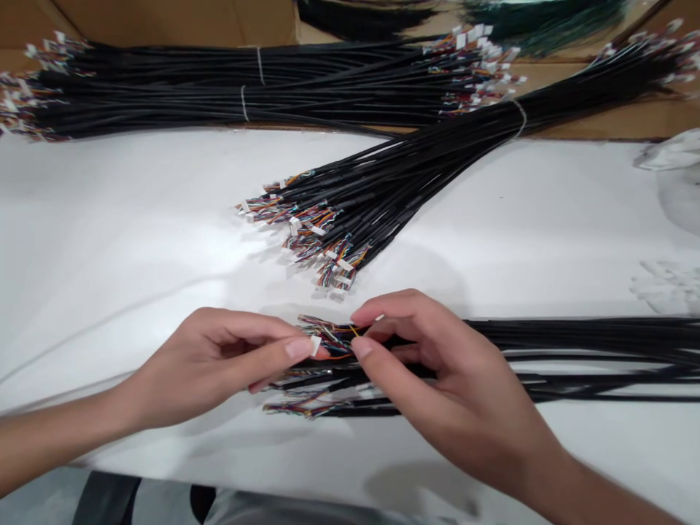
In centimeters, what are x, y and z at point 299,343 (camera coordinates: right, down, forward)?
(-2.9, 5.9, 12.4)

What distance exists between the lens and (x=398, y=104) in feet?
0.865

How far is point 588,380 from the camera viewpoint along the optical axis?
0.206m

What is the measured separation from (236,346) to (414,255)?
0.583ft

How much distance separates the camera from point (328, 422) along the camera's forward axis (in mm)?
171

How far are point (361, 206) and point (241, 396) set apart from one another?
23.3 centimetres

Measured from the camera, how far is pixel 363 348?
13.0 centimetres

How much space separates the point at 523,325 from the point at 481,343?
0.115m

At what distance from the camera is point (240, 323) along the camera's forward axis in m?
0.124

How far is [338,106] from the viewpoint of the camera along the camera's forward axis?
0.254 m

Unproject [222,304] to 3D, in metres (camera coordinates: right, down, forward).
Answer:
(-0.115, 0.050, 0.192)

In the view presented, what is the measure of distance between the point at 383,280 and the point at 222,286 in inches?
5.80

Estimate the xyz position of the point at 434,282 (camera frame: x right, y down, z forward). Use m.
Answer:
(0.073, 0.024, 0.222)

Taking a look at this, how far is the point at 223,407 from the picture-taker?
6.48 inches

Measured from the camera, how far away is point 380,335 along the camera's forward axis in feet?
0.515

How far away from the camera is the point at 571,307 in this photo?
0.761 ft

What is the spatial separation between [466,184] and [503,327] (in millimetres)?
193
